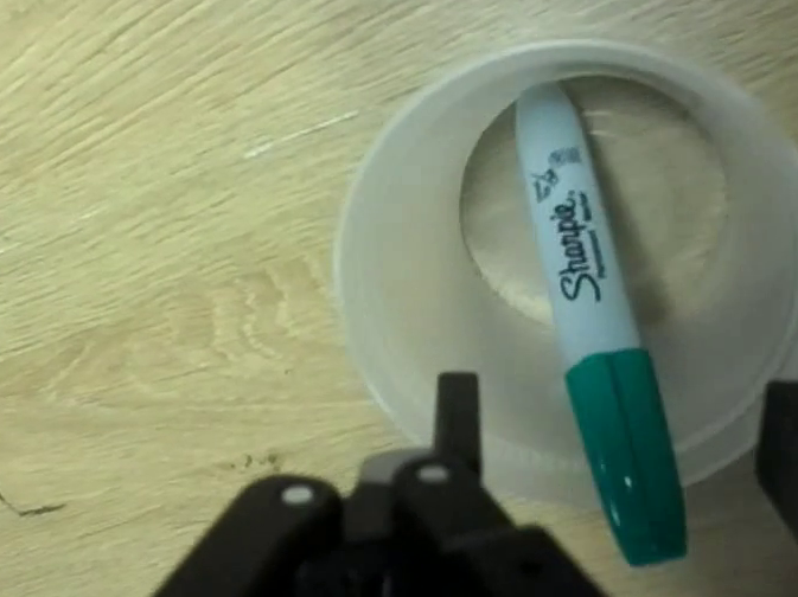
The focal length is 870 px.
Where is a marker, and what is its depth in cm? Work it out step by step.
Location: (606, 359)
Edges: (557, 334), (632, 315)
Span in pixels = √((632 - 557)² + (334 - 315)²) = 77 px
Physical span ≈ 2.0 cm
Depth = focal length × physical span / span in pixels = 870 × 2.0 / 77 = 22.6 cm
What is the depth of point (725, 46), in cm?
24.7
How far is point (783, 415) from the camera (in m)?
0.158
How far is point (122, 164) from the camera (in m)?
0.302
